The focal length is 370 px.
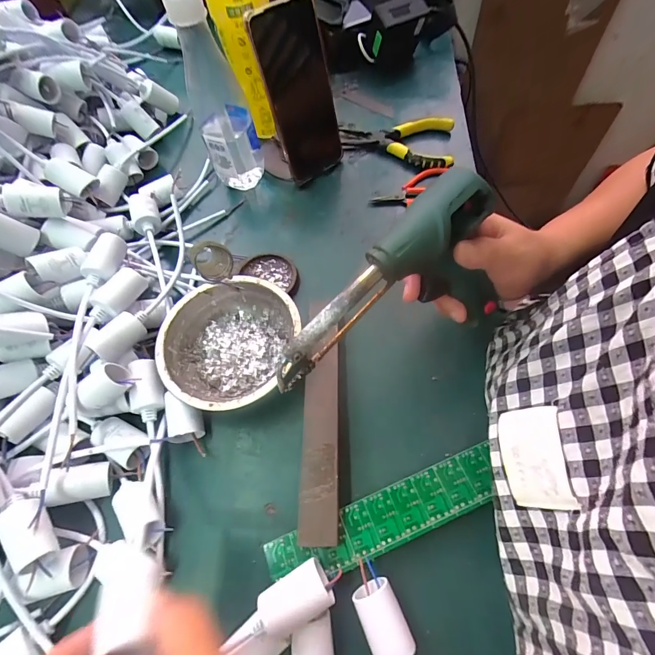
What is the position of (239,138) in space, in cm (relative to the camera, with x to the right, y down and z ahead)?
(-10.0, -21.7, 41.9)

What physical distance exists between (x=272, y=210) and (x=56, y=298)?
0.239 meters

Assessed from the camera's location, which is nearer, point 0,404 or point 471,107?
point 0,404

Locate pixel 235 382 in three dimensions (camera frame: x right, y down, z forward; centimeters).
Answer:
(-8.4, 5.1, 33.9)

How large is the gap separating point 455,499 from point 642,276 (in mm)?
196

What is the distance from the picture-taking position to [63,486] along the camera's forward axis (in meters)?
0.286

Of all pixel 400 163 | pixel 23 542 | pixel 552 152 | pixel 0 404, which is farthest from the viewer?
pixel 552 152

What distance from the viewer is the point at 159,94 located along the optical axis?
0.500 meters

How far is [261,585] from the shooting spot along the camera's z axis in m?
0.270

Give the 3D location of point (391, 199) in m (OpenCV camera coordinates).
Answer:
(0.075, -0.150, 0.423)

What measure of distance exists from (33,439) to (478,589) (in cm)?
37.3

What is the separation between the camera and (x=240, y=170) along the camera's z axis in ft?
1.469

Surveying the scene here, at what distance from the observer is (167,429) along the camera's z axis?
0.311 m

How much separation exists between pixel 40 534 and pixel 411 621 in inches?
10.61

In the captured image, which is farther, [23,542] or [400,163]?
[400,163]

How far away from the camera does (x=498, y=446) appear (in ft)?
0.813

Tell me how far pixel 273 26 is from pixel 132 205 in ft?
0.873

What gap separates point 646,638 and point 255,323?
0.331 m

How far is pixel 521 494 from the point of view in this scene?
22.7 centimetres

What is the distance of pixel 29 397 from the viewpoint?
0.314 m

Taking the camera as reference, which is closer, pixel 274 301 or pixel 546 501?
pixel 546 501

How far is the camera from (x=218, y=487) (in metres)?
0.320

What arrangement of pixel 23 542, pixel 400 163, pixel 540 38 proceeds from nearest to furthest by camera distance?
pixel 23 542, pixel 400 163, pixel 540 38
